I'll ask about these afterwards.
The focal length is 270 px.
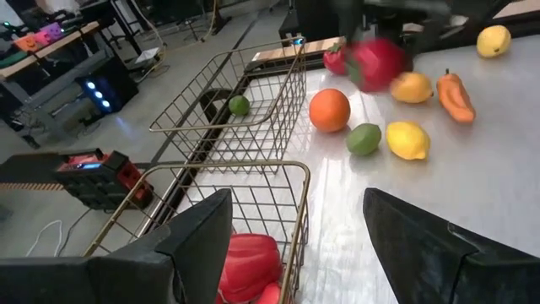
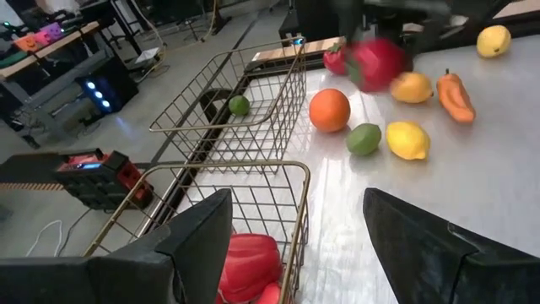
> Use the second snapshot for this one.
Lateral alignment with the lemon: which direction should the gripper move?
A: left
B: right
B
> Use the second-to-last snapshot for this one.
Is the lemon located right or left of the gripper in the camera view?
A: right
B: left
A
